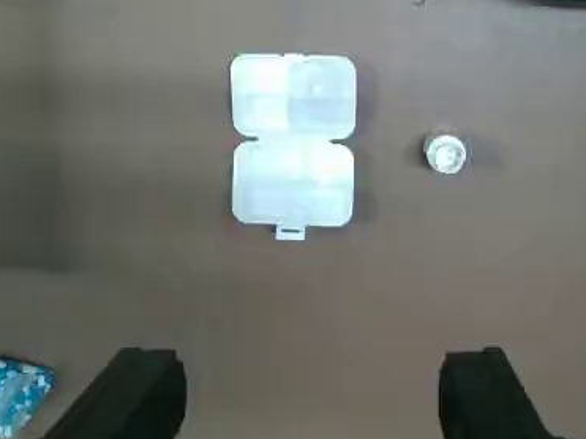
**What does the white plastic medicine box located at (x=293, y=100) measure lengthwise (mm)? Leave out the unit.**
164

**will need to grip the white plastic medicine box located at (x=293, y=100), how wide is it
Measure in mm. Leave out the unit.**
94

